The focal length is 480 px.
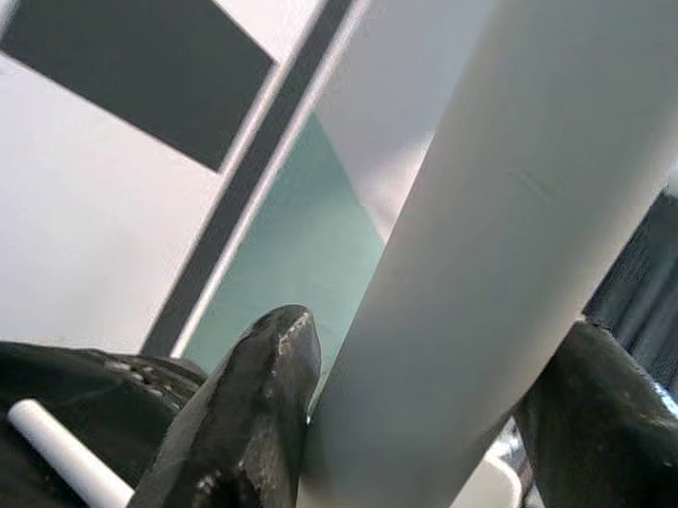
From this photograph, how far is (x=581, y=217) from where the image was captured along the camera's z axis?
0.062 m

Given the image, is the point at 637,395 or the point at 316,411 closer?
the point at 637,395

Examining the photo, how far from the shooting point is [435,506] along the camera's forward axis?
8.0cm

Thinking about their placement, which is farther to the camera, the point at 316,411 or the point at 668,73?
the point at 316,411

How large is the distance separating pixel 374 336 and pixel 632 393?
0.036 meters

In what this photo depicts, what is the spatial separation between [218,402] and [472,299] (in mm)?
38

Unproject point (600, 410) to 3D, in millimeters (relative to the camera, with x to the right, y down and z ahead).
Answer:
(34, 20, 61)

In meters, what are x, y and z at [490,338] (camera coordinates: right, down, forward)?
(0.021, 0.012, 0.067)

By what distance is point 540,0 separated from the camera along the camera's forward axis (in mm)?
62

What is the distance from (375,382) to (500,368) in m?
0.019

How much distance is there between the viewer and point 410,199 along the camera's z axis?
7.5 cm

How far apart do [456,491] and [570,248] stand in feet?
0.154

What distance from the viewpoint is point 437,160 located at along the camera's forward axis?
0.231 ft

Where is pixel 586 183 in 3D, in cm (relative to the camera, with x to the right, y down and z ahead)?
(3.2, -0.9, 6.1)

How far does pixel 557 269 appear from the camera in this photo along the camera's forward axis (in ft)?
0.208

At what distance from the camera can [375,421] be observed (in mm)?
75

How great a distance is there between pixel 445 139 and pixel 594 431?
45mm

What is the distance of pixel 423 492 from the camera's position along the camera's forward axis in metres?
0.078

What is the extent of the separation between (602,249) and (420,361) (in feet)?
0.098

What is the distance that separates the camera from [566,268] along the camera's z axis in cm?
6.3
